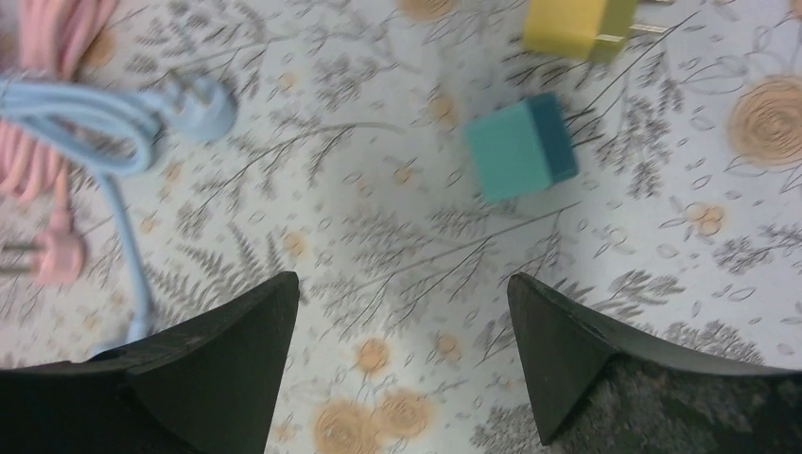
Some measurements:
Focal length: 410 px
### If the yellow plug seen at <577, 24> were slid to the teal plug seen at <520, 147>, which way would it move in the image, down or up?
down

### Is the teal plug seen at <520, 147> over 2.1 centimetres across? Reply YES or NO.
YES

